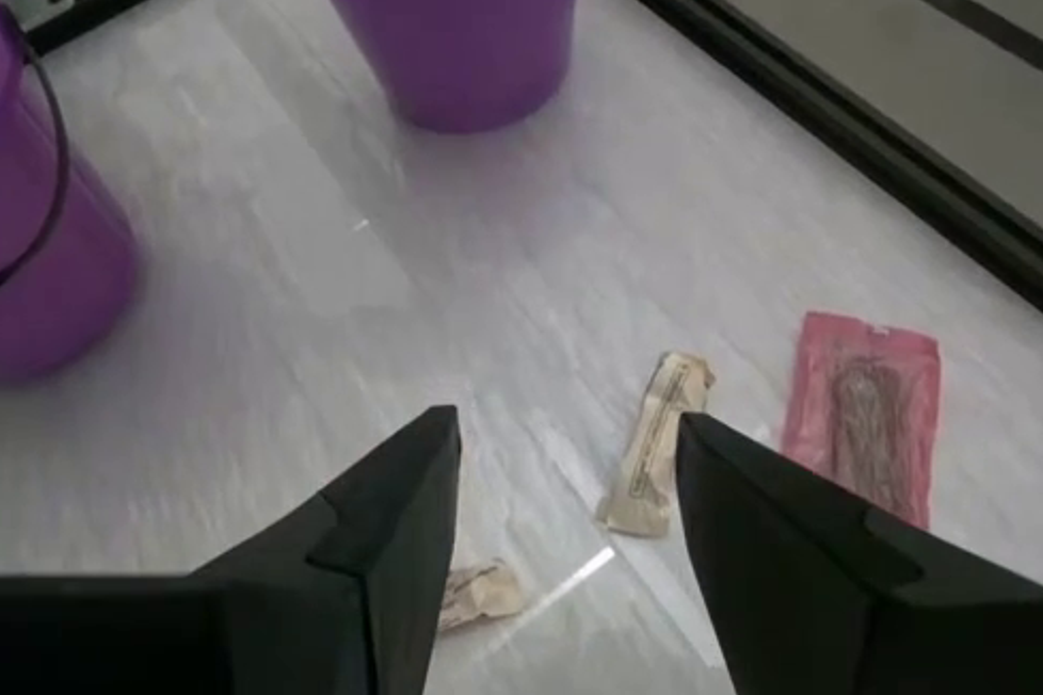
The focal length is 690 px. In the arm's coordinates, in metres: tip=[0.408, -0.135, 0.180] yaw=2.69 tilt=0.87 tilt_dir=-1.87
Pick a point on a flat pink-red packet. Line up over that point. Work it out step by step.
Flat pink-red packet: at (864, 412)
Going straight down, the gripper lands at: (621, 587)
Offset right in the image ≈ 0.102 m
Offset up in the image ≈ 0.064 m
Image right, in the arm's axes = (cos(yaw), sin(yaw)) = (cos(2.69), sin(2.69)) = (-0.900, 0.436)
Image up, in the arm's axes = (-sin(yaw), cos(yaw)) = (-0.436, -0.900)
Move = offset right × image right + offset up × image up = 0.102 × (-0.900, 0.436) + 0.064 × (-0.436, -0.900) = (-0.120, -0.013) m
Target = tip + move = (0.408, -0.135) + (-0.120, -0.013) = (0.288, -0.148) m
Distance to move = √((-0.120)² + (-0.013)²) = 0.121 m
Lined up to begin with (within 0.02 m)? 0.121 ≥ 0.02, so no
